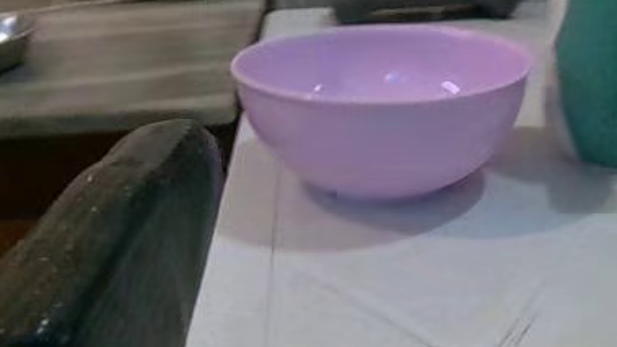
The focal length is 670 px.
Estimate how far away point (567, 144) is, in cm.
36.1
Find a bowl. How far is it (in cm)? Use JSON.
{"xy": [381, 108], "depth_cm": 26.8}
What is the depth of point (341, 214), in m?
0.321
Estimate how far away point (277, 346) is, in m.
0.232
